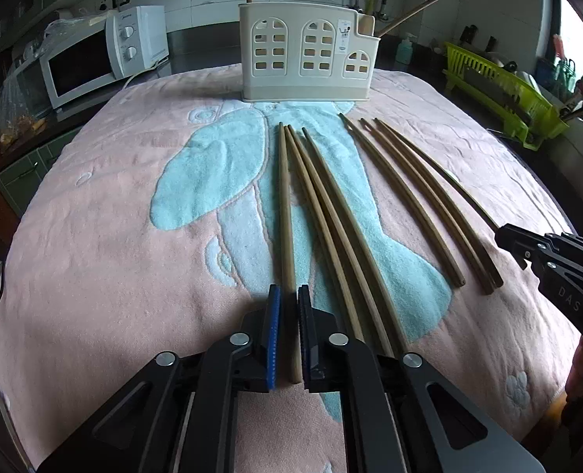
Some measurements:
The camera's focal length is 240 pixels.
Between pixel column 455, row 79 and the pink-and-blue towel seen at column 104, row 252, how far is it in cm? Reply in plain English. Approximately 99.7 centimeters.
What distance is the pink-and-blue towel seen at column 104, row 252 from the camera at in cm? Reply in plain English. The depth is 13.7 centimeters.
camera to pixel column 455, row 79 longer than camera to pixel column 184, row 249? yes
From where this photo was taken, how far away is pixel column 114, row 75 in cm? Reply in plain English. That's 47.1 centimeters.
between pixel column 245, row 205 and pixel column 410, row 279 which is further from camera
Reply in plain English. Pixel column 245, row 205, it's more distant.
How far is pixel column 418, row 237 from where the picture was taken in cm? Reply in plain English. That's 16.3 centimeters.
